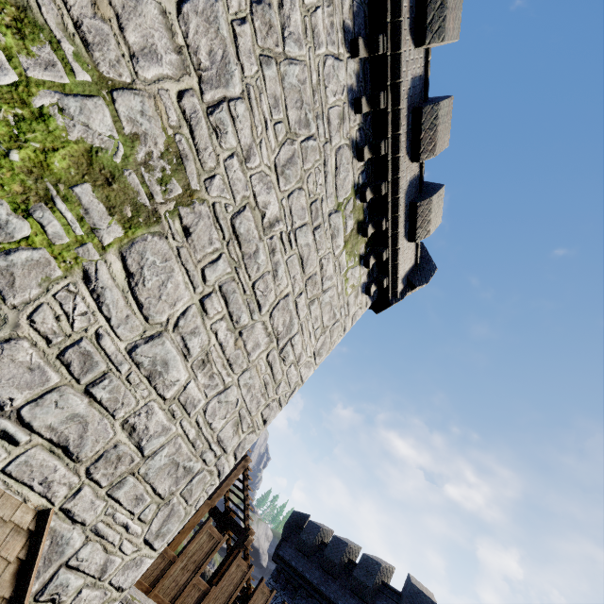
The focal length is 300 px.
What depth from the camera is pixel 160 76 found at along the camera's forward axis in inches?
142

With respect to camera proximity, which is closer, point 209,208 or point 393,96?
point 209,208

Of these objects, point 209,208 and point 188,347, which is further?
point 188,347

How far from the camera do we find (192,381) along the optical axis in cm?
507

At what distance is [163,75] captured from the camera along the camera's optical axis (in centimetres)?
362

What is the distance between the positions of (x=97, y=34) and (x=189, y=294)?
305 centimetres

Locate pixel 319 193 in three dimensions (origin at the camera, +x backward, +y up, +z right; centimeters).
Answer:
(-654, 234, 38)

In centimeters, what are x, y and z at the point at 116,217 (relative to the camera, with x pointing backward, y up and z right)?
(-359, 101, -221)

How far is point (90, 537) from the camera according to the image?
4320 mm

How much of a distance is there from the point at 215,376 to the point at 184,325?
1273mm

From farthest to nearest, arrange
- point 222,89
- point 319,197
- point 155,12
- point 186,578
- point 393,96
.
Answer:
point 186,578 → point 393,96 → point 319,197 → point 222,89 → point 155,12

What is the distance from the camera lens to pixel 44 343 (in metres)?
3.34

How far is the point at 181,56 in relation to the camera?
146 inches

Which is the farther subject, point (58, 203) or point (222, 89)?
point (222, 89)

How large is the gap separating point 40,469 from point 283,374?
14.6ft

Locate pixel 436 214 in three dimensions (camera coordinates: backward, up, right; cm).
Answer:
(-1014, 293, 452)

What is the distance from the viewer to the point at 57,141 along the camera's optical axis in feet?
9.89

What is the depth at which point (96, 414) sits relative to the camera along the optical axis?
3.97 meters

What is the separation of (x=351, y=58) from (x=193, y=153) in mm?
4441

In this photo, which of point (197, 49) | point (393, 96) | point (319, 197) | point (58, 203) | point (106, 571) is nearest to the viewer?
point (58, 203)

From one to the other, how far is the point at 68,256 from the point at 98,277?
15.1 inches

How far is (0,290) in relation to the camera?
296 cm

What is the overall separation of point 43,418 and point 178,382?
1.70 meters
